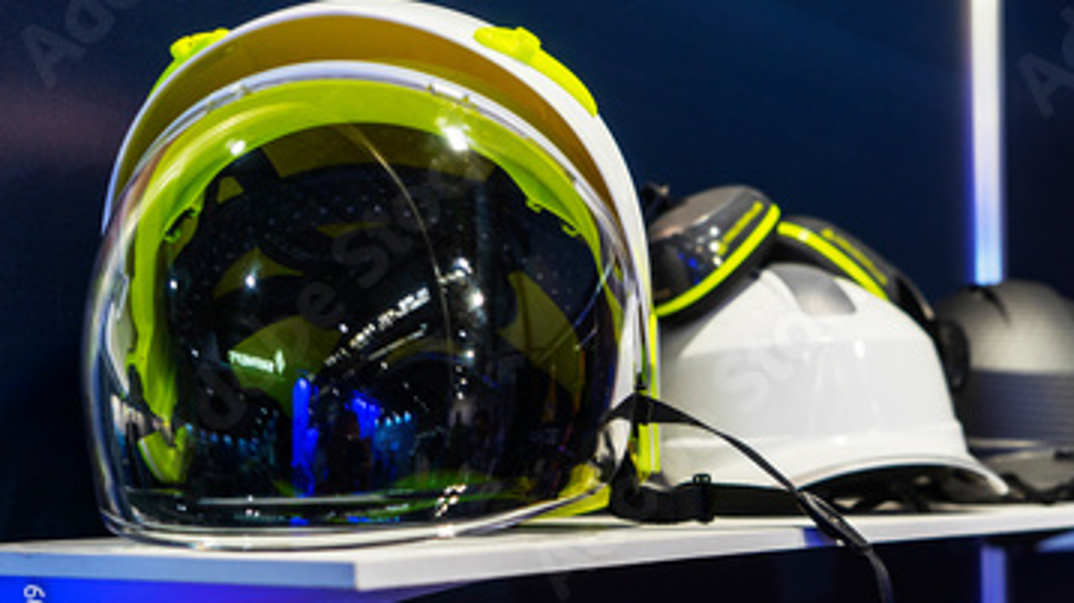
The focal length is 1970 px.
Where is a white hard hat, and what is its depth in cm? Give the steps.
Pixel: (814, 391)
Opposite edges: (661, 346), (1000, 481)
Size in the image = √((1000 - 661)² + (481 - 346)²) = 365 px
True size ≈ 23.9 cm
Depth = focal length × true size / size in the image = 1970 × 23.9 / 365 = 129.0 cm
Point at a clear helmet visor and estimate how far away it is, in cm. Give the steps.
Pixel: (355, 322)
Opposite edges: (91, 352), (637, 286)
Size in the image = √((637 - 91)² + (352 - 286)²) = 550 px
True size ≈ 30.2 cm
Depth = focal length × true size / size in the image = 1970 × 30.2 / 550 = 108.2 cm
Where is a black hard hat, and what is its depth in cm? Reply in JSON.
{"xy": [1048, 391], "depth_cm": 148.3}
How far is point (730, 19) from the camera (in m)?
1.554
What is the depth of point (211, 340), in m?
1.062
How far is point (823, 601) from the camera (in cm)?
164.0
